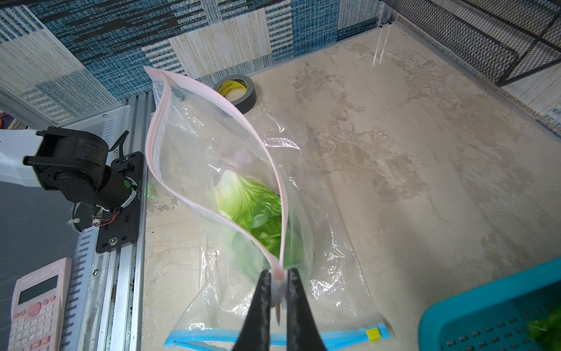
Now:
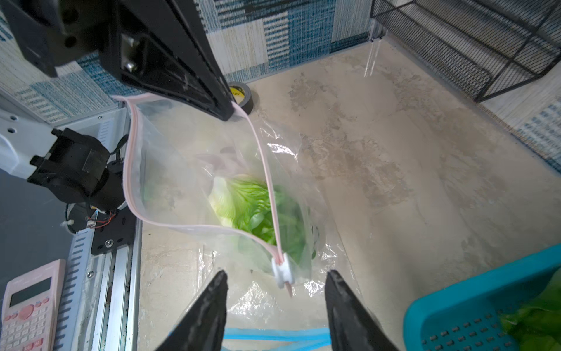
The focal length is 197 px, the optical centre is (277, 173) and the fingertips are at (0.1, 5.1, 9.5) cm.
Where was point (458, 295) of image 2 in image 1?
[482, 300]
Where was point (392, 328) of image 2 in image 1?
[405, 331]
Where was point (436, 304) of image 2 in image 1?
[456, 309]
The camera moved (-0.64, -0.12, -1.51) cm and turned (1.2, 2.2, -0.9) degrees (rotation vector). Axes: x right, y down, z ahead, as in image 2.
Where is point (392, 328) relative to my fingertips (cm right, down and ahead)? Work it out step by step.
In image 1: (405, 331)
Lens distortion: small
With the camera's turn undone = (405, 331) rotated by (-1.2, -2.2, 0.9) degrees = (394, 336)
Parallax in y = 336 − 328 = 8 px, too small to triangulate
Estimated depth ≈ 25.9 cm
Right of the camera ≈ 15.2 cm
Down from the camera ≈ 19.0 cm
From the fingertips = (right, down, depth) − fingertips = (15.2, 19.0, 25.9) − (0.1, 5.1, 9.5) = (15.1, 13.9, 16.4) cm
Between the fingers? no
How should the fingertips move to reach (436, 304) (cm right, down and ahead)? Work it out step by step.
In image 1: (456, 309)
Lens distortion: small
With the camera's turn undone = (456, 309) rotated by (-1.2, -2.2, 0.9) degrees = (443, 313)
Parallax in y = 313 − 304 = 9 px, too small to triangulate
Estimated depth ≈ 18.4 cm
Right of the camera ≈ 14.9 cm
Down from the camera ≈ 11.4 cm
From the fingertips = (right, down, depth) − fingertips = (14.9, 11.4, 18.4) − (0.1, 5.1, 9.5) = (14.8, 6.3, 8.9) cm
Between the fingers? no
